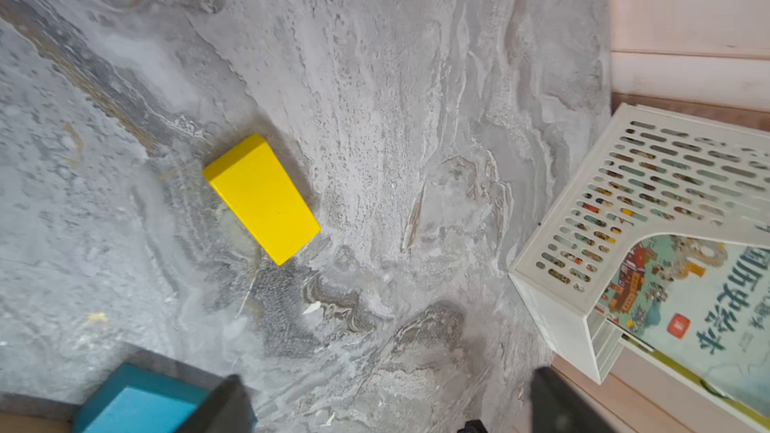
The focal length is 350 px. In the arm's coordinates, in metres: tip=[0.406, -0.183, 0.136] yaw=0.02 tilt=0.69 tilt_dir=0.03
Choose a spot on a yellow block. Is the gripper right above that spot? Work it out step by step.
Yellow block: at (249, 178)
Going straight down, the gripper lands at: (248, 217)
Offset right in the image ≈ 0.004 m
Offset up in the image ≈ 0.018 m
Image right, in the arm's axes = (cos(yaw), sin(yaw)) = (cos(0.02), sin(0.02)) = (1.000, 0.020)
Image up, in the arm's axes = (-sin(yaw), cos(yaw)) = (-0.020, 1.000)
Move = offset right · image right + offset up · image up = 0.004 · (1.000, 0.020) + 0.018 · (-0.020, 1.000) = (0.004, 0.018) m
Target = tip + move = (0.406, -0.183) + (0.004, 0.018) = (0.410, -0.165) m
Length of the move = √(0.004² + 0.018²) = 0.018 m
Lined up (within 0.02 m)? 0.018 < 0.02, so yes
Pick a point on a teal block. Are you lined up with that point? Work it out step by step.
Teal block: at (141, 405)
Going straight down, the gripper lands at: (248, 217)
Offset right in the image ≈ -0.064 m
Offset up in the image ≈ -0.076 m
Image right, in the arm's axes = (cos(yaw), sin(yaw)) = (cos(0.02), sin(0.02)) = (1.000, 0.020)
Image up, in the arm's axes = (-sin(yaw), cos(yaw)) = (-0.020, 1.000)
Move = offset right · image right + offset up · image up = -0.064 · (1.000, 0.020) + (-0.076) · (-0.020, 1.000) = (-0.062, -0.077) m
Target = tip + move = (0.406, -0.183) + (-0.062, -0.077) = (0.344, -0.260) m
Length of the move = √((-0.062)² + (-0.077)²) = 0.099 m
Lined up (within 0.02 m)? 0.099 ≥ 0.02, so no
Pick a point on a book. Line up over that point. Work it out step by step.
Book: at (728, 307)
Going straight down, the gripper lands at: (248, 217)
Offset right in the image ≈ 0.384 m
Offset up in the image ≈ -0.170 m
Image right, in the arm's axes = (cos(yaw), sin(yaw)) = (cos(0.02), sin(0.02)) = (1.000, 0.020)
Image up, in the arm's axes = (-sin(yaw), cos(yaw)) = (-0.020, 1.000)
Move = offset right · image right + offset up · image up = 0.384 · (1.000, 0.020) + (-0.170) · (-0.020, 1.000) = (0.387, -0.162) m
Target = tip + move = (0.406, -0.183) + (0.387, -0.162) = (0.793, -0.345) m
Length of the move = √(0.387² + (-0.162)²) = 0.420 m
Already lined up (within 0.02 m)? 0.420 ≥ 0.02, so no
